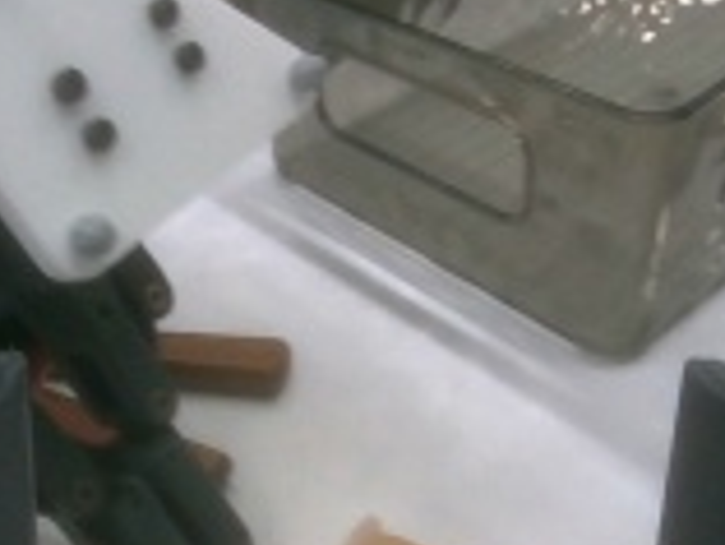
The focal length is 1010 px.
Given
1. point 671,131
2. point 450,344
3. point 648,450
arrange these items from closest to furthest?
point 671,131 → point 648,450 → point 450,344

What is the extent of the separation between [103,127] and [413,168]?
0.170m

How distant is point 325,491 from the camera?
249 millimetres

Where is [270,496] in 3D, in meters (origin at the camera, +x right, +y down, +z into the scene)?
(-0.023, 0.056, 0.248)

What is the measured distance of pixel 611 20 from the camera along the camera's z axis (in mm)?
437

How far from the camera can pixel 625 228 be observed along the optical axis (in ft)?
0.827

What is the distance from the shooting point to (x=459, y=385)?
27.7cm

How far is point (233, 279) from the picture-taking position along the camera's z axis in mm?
317

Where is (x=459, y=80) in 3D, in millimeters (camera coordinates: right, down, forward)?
(24, -49, 267)

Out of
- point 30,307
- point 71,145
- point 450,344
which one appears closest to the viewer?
point 71,145

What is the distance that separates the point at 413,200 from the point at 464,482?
0.309 feet

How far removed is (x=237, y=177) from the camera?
0.363m

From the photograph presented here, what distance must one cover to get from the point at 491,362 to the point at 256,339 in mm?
66

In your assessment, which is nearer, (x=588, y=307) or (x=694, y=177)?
(x=694, y=177)

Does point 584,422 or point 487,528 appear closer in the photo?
point 487,528

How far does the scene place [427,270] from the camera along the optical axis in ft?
1.041

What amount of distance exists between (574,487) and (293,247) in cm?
12.6

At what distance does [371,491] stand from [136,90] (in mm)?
134

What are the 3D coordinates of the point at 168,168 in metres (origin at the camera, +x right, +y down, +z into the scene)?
(-0.030, -0.016, 0.153)

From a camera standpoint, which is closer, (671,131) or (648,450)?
(671,131)

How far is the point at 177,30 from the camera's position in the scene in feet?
0.501

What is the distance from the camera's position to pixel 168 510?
20.7 centimetres

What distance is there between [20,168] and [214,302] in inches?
6.79
